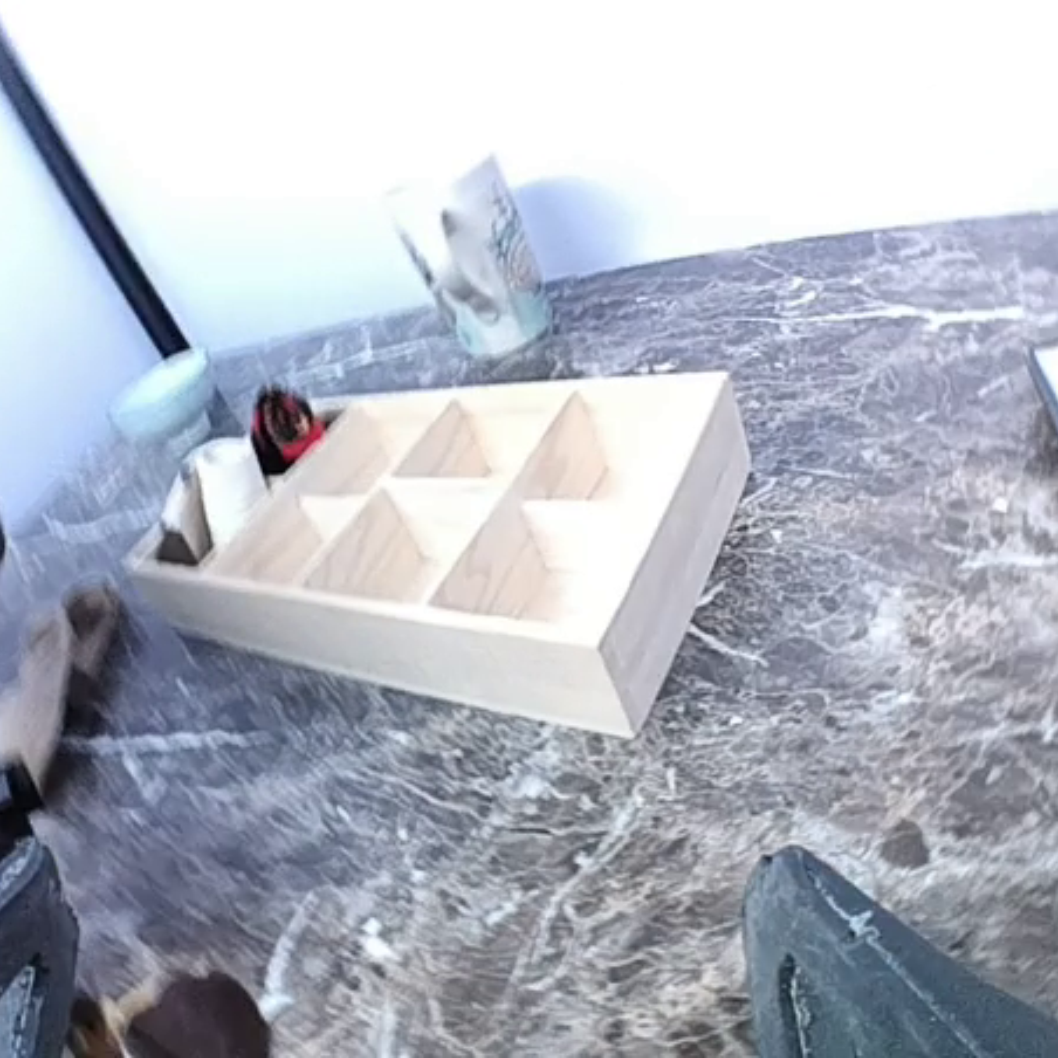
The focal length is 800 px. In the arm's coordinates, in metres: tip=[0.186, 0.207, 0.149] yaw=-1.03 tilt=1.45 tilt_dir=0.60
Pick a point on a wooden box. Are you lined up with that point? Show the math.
Wooden box: at (497, 548)
Spot straight below the gripper: below the picture
Offset right in the picture ≈ -0.012 m
Offset up in the picture ≈ 0.218 m
Picture right, in the arm's axes = (cos(yaw), sin(yaw)) = (cos(-1.03), sin(-1.03)) = (0.515, -0.857)
Picture up, in the arm's axes = (-sin(yaw), cos(yaw)) = (0.857, 0.515)
Move = offset right · picture right + offset up · picture up = -0.012 · (0.515, -0.857) + 0.218 · (0.857, 0.515) = (0.181, 0.123) m
Goal = tip + move = (0.186, 0.207) + (0.181, 0.123) = (0.367, 0.330) m
Length of the move = √(0.181² + 0.123²) = 0.219 m
Lined up (within 0.02 m)? 0.219 ≥ 0.02, so no
